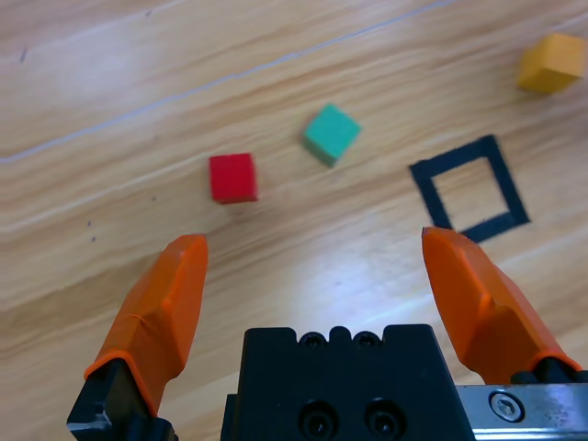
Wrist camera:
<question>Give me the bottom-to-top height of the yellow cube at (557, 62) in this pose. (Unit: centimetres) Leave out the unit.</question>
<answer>4.0</answer>
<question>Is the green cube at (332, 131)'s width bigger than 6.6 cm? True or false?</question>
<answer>False.</answer>
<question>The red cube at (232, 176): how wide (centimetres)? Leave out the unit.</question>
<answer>4.1</answer>
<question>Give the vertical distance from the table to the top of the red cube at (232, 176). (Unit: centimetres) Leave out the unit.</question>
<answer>4.2</answer>
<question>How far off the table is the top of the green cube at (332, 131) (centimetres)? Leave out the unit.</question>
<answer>4.0</answer>
